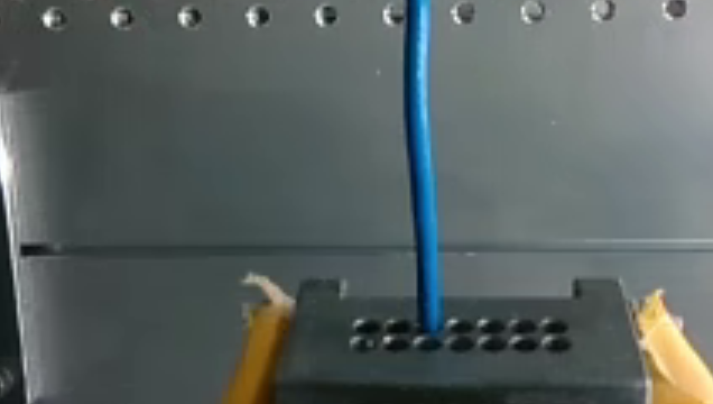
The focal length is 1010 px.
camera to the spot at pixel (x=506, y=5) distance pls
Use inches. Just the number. 11.3
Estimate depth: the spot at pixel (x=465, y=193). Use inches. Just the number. 11.8
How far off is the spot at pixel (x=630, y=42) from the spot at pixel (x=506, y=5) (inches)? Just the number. 1.5
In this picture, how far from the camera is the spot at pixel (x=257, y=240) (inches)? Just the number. 12.3
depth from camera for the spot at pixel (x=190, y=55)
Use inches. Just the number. 11.9
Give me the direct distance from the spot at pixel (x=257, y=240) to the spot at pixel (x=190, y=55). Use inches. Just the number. 2.3
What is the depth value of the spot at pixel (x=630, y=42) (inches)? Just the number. 11.2
